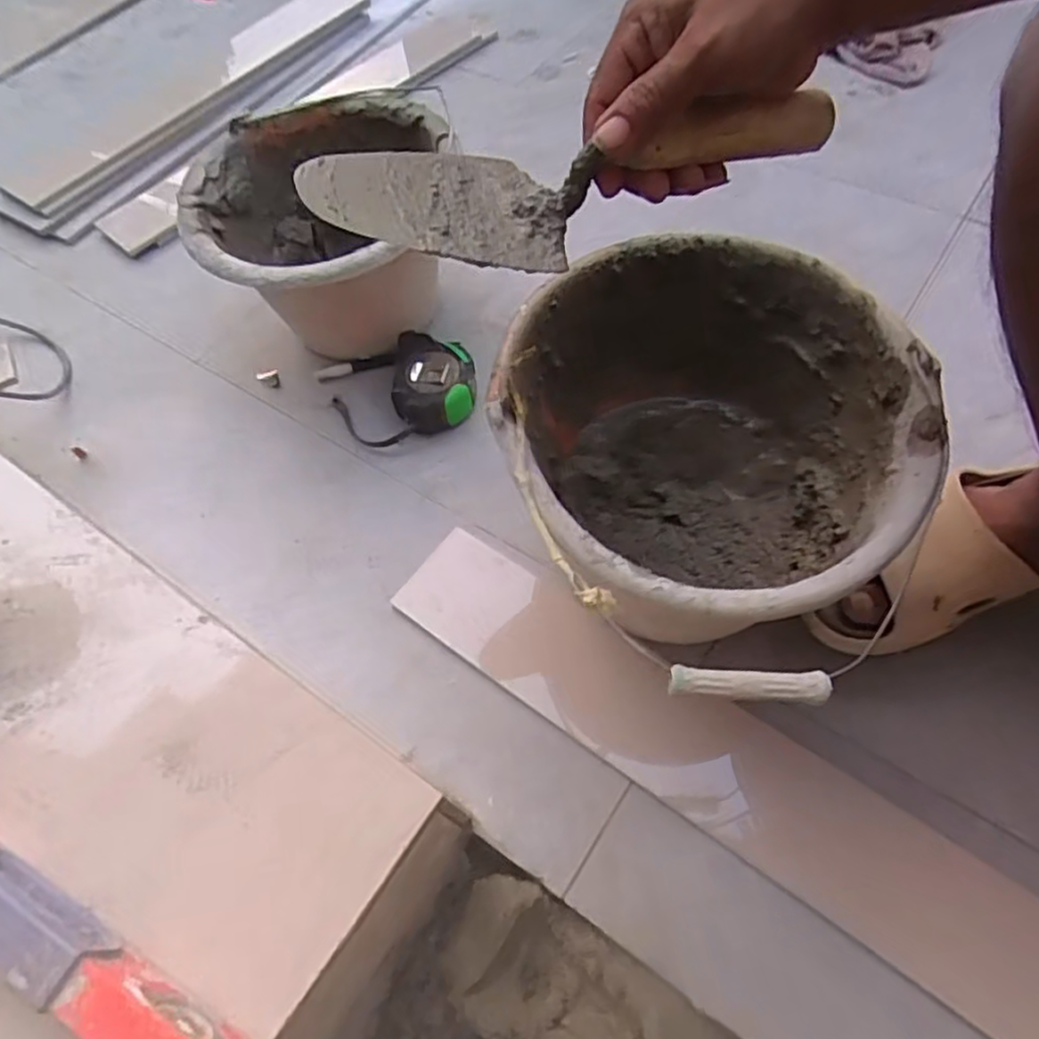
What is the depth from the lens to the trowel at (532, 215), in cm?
36.8
